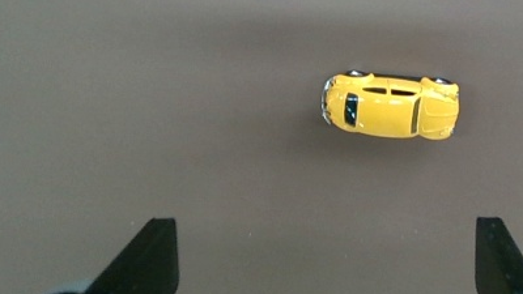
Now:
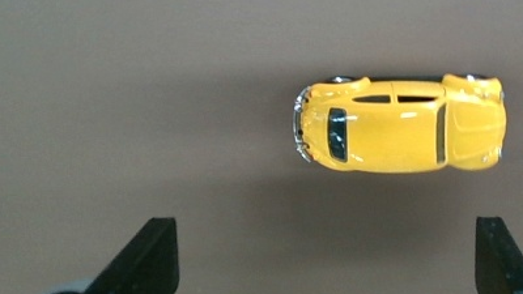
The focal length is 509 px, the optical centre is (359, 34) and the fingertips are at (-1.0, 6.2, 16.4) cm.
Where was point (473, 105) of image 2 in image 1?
[438, 100]
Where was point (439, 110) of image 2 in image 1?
[416, 101]
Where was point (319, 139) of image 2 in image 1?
[338, 110]
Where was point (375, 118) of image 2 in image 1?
[375, 101]
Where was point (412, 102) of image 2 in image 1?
[399, 95]
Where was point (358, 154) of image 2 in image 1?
[362, 123]
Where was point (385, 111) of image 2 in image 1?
[382, 98]
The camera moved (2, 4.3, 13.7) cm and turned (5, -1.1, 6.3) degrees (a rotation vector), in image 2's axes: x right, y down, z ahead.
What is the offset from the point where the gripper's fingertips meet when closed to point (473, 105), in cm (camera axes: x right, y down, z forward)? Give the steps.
Same point in image 1: (438, 100)
Lens distortion: small
Without the rotation = (438, 100) rotated by (-5, 1.1, -6.3) degrees = (459, 136)
Parallax in y = 136 - 105 = 31 px
Pixels from centre = 136 - 34 = 102 px
Depth = (focal length × move down - pixels from centre × move ahead) / parallax = (509 × 4.3 - 102 × 13.7) / 31 = (2188.7 - 1397.4) / 31 = 791.3 / 31 = 25.5 cm
Right of the camera = (x - centre x) × depth / focal length = (473 - 359) × 25.5 / 509 = 5.7 cm
Down from the camera = (y - centre y) × depth / focal length = (105 - 34) × 25.5 / 509 = 3.6 cm
Offset = (right, down, depth) - fingertips = (5.7, 3.6, 25.5) - (-1.0, 6.2, 16.4) = (6.7, -2.6, 9.1) cm
Between the fingers? no
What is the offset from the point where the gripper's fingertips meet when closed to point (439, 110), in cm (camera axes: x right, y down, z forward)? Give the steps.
Same point in image 1: (416, 101)
Lens distortion: small
Without the rotation = (416, 101) rotated by (-5, 1.1, -6.3) degrees = (436, 140)
Parallax in y = 140 - 110 = 30 px
Pixels from centre = 140 - 34 = 106 px
Depth = (focal length × move down - pixels from centre × move ahead) / parallax = (509 × 4.3 - 106 × 13.7) / 30 = (2188.7 - 1452.2) / 30 = 736.5 / 30 = 24.6 cm
Right of the camera = (x - centre x) × depth / focal length = (439 - 359) × 24.6 / 509 = 3.9 cm
Down from the camera = (y - centre y) × depth / focal length = (110 - 34) × 24.6 / 509 = 3.7 cm
Offset = (right, down, depth) - fingertips = (3.9, 3.7, 24.6) - (-1.0, 6.2, 16.4) = (4.9, -2.5, 8.2) cm
Between the fingers? no
